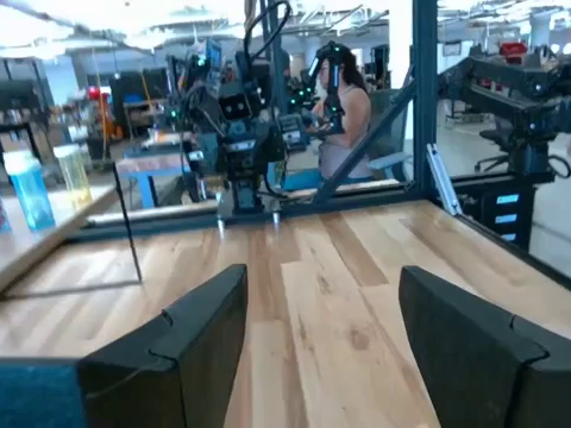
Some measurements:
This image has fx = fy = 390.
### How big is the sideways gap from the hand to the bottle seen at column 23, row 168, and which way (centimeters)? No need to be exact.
26 centimeters to the left.

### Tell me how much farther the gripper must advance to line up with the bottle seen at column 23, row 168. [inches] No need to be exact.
~10 inches.

